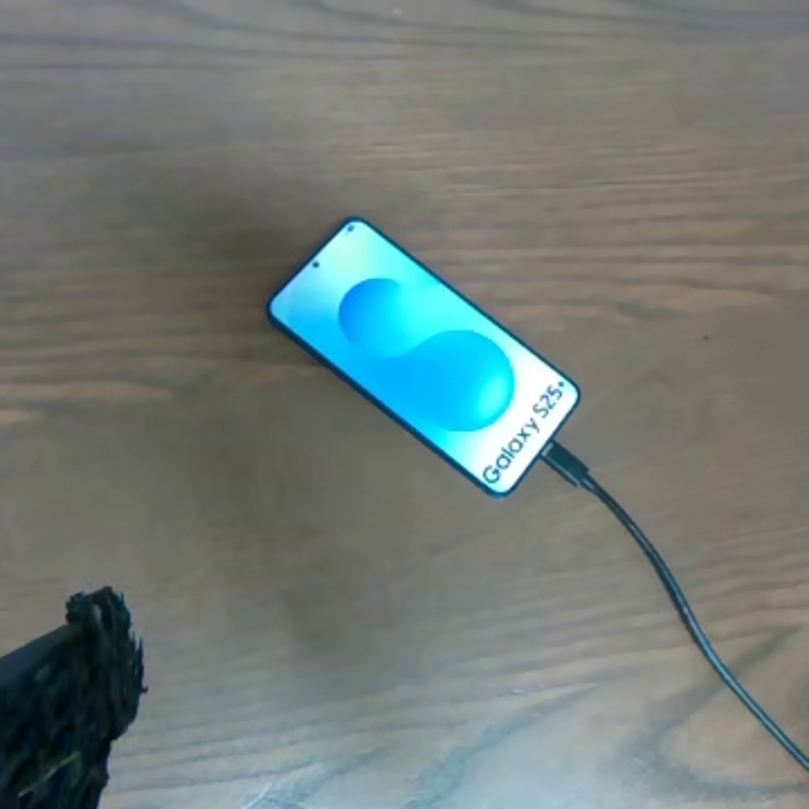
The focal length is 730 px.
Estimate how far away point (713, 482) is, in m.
0.39
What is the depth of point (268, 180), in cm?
40.0
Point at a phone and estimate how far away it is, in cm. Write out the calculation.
Location: (452, 374)
Opposite edges: (308, 262), (542, 445)
Span in the image = sqrt((542 - 308)^2 + (445 - 262)^2) = 297 px
Actual span: about 15.3 cm
Distance from the camera = focal length * actual span / span in the image = 730 * 15.3 / 297 = 37.6 cm
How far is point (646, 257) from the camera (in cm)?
42.7
